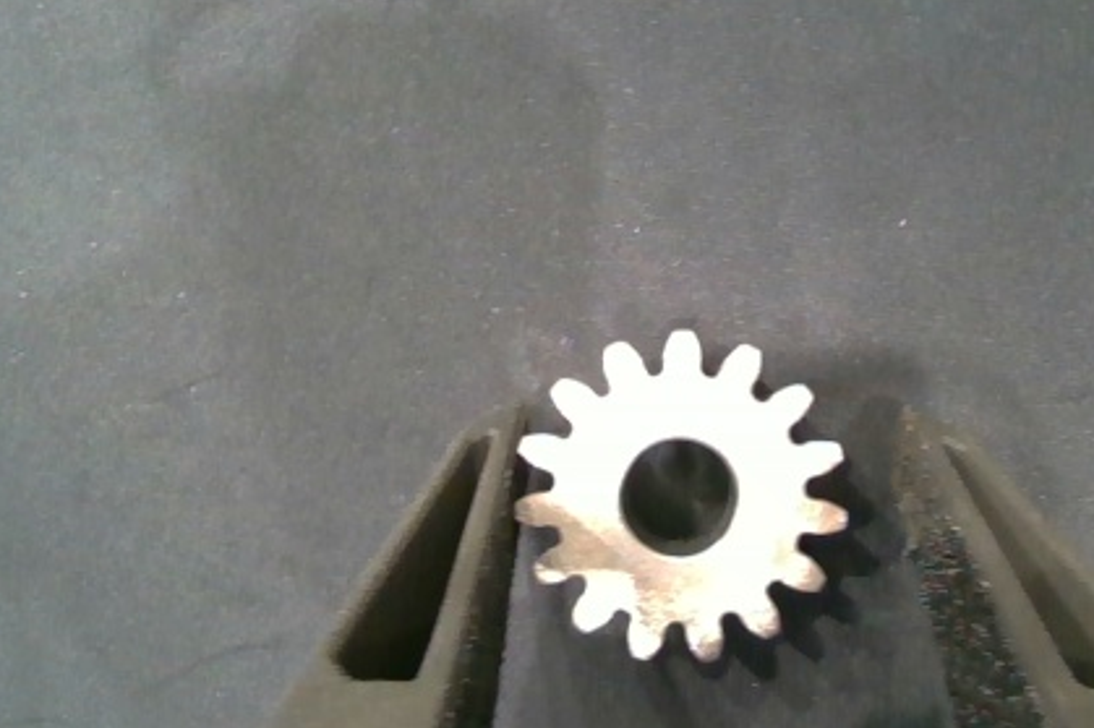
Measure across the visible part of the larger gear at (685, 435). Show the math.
Physical size ≈ 3.7 cm
Endpoints: (678, 621), (689, 331)
Size in pixels = √((689 − 678)² + (621 − 331)²) = 290 px
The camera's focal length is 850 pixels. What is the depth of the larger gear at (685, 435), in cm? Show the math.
Distance = focal length × physical size ÷ size in pixels = 850 × 3.7 ÷ 290 = 10.8 cm
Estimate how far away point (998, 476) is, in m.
0.107
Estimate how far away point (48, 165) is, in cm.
13.7
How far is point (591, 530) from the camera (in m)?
0.109
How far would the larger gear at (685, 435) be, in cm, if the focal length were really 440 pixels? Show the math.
Distance = focal length × physical size ÷ size in pixels = 440 × 3.7 ÷ 290 = 5.6 cm
